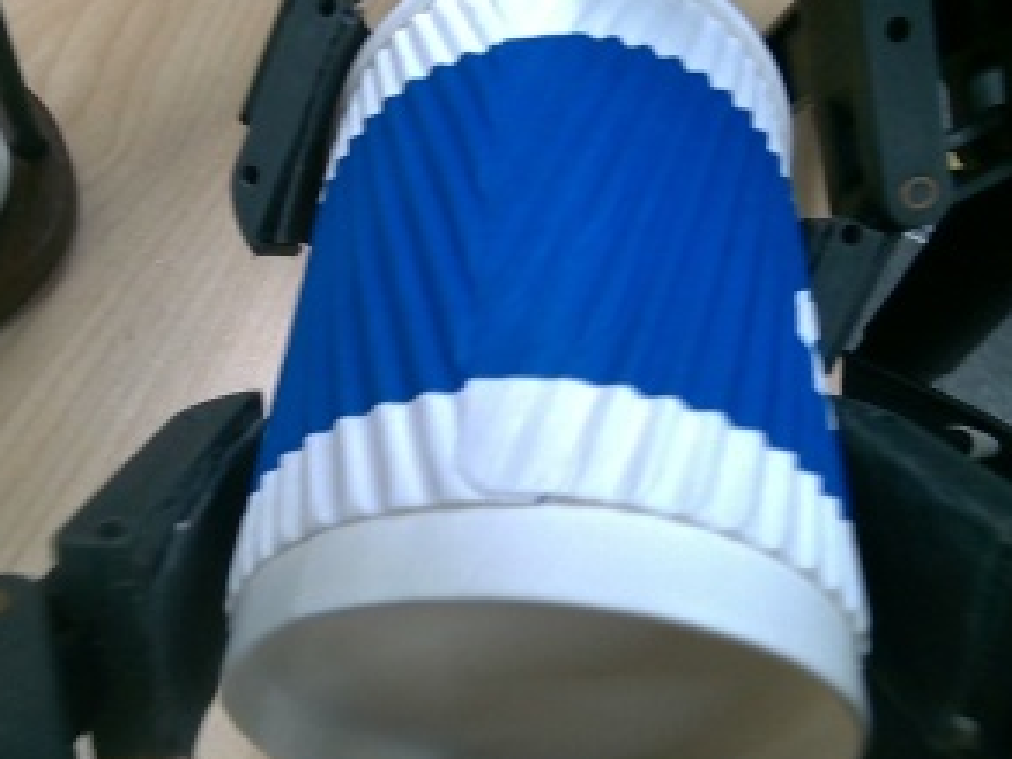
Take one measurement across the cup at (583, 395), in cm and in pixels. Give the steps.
Actual size ≈ 5.0 cm
Edge pixels: (278, 395), (823, 395)
Size in pixels = 823 - 278 = 545 px
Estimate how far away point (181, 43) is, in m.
0.24
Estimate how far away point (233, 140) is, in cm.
22.8
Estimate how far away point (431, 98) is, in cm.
7.7
